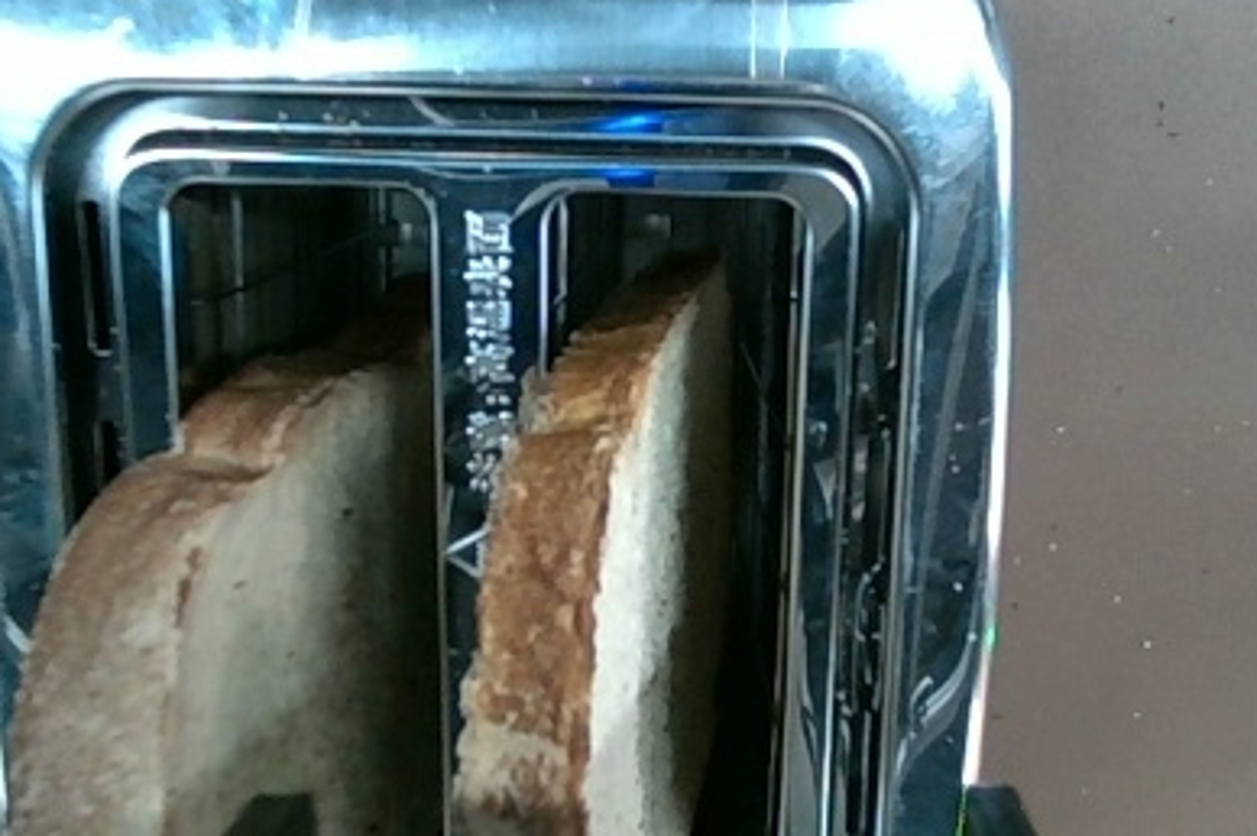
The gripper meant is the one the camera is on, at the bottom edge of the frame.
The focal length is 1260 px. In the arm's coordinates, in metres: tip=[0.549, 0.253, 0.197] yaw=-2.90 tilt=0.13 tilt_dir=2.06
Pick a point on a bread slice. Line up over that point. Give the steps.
Bread slice: at (591, 685)
Spot straight below the gripper: (641, 832)
Gap right in the picture ≈ -0.004 m
Gap up in the picture ≈ 0.028 m
Picture right, in the arm's axes = (cos(yaw), sin(yaw)) = (cos(-2.90), sin(-2.90)) = (-0.971, -0.239)
Picture up, in the arm's axes = (-sin(yaw), cos(yaw)) = (0.239, -0.971)
Move = gap right × picture right + gap up × picture up = -0.004 × (-0.971, -0.239) + 0.028 × (0.239, -0.971) = (0.011, -0.026) m
Goal = tip + move = (0.549, 0.253) + (0.011, -0.026) = (0.560, 0.227) m
Distance to move = √(0.011² + (-0.026)²) = 0.028 m
Lined up already (within 0.02 m)? 0.028 ≥ 0.02, so no
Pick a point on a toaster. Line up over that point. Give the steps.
Toaster: at (315, 37)
Spot straight below the gripper: (641, 832)
Gap right in the picture ≈ -0.039 m
Gap up in the picture ≈ 0.102 m
Picture right, in the arm's axes = (cos(yaw), sin(yaw)) = (cos(-2.90), sin(-2.90)) = (-0.971, -0.239)
Picture up, in the arm's axes = (-sin(yaw), cos(yaw)) = (0.239, -0.971)
Move = gap right × picture right + gap up × picture up = -0.039 × (-0.971, -0.239) + 0.102 × (0.239, -0.971) = (0.062, -0.090) m
Goal = tip + move = (0.549, 0.253) + (0.062, -0.090) = (0.611, 0.163) m
Distance to move = √(0.062² + (-0.090)²) = 0.109 m
Lined up already (within 0.02 m)? 0.109 ≥ 0.02, so no
